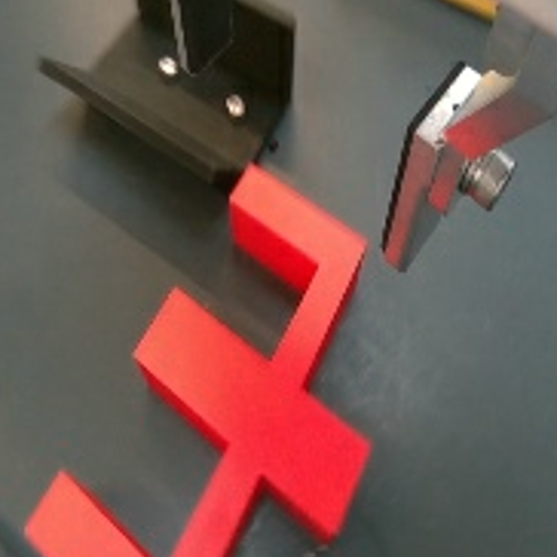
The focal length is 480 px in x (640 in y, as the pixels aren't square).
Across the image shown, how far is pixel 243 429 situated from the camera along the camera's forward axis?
19.8 centimetres

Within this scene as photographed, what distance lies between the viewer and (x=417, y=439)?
8.96 inches

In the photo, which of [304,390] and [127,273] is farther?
[127,273]

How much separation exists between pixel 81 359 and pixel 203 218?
8.4 centimetres

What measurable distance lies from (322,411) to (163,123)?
0.153 metres

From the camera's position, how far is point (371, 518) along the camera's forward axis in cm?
21.6

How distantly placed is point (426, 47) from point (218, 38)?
0.200m

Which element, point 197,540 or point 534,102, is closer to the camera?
point 534,102

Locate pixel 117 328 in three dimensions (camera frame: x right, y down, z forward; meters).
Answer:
(-0.082, 0.019, 0.244)

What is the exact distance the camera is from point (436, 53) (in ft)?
1.040

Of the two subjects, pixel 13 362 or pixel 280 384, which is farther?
pixel 13 362

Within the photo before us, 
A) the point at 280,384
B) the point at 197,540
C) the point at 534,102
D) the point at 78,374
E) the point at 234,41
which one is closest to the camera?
the point at 534,102

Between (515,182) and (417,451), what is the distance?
0.139 meters

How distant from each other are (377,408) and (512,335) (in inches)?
3.04

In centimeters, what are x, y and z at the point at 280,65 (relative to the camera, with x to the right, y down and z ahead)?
(0.1, -9.5, 27.8)

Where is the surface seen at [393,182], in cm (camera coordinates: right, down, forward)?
(6.7, -4.3, 27.9)

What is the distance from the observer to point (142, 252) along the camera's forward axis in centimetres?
26.0

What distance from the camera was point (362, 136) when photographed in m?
0.291

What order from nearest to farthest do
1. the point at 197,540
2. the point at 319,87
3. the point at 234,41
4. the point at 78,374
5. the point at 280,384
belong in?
the point at 197,540, the point at 280,384, the point at 78,374, the point at 234,41, the point at 319,87

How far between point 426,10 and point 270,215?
19.0cm

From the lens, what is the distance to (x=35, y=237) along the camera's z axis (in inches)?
10.32

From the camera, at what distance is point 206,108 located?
0.287 m

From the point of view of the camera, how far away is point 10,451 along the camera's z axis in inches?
8.74
